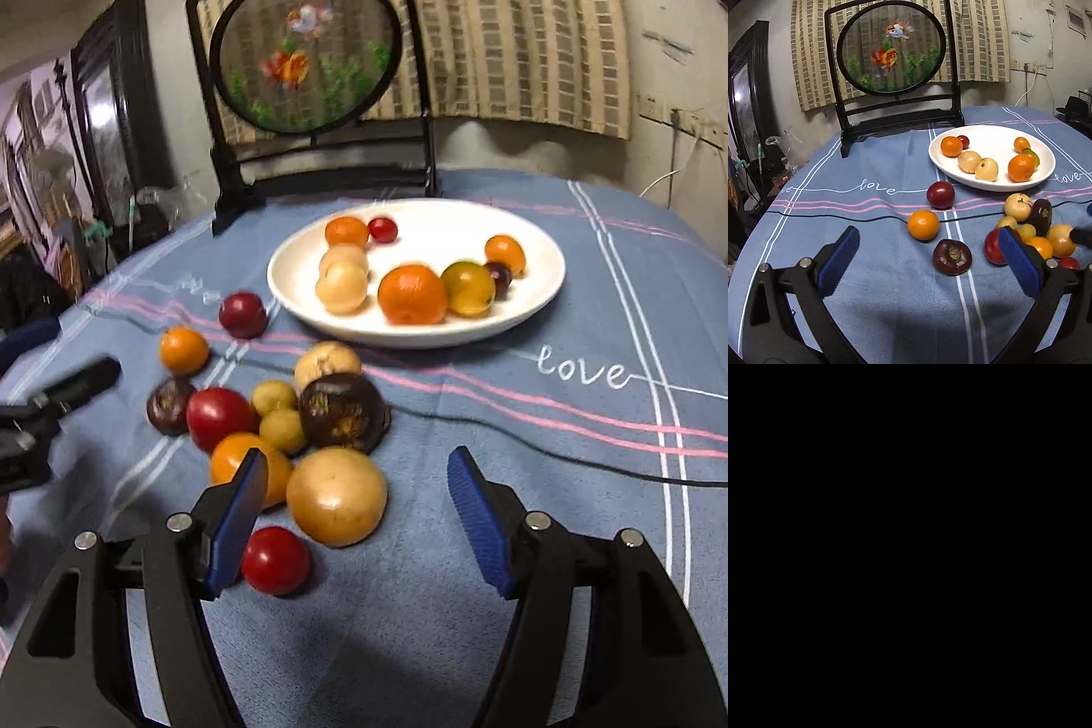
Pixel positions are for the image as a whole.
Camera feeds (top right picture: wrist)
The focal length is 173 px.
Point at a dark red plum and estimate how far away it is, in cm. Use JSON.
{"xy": [940, 195], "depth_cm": 23.1}
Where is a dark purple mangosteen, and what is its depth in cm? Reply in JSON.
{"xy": [952, 257], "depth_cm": 16.4}
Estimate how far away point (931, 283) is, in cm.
15.3
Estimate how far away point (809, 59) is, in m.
0.748
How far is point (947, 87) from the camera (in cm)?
101.6
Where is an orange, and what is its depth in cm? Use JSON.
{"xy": [922, 224], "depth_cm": 19.0}
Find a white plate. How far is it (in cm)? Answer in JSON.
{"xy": [994, 186], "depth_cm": 22.3}
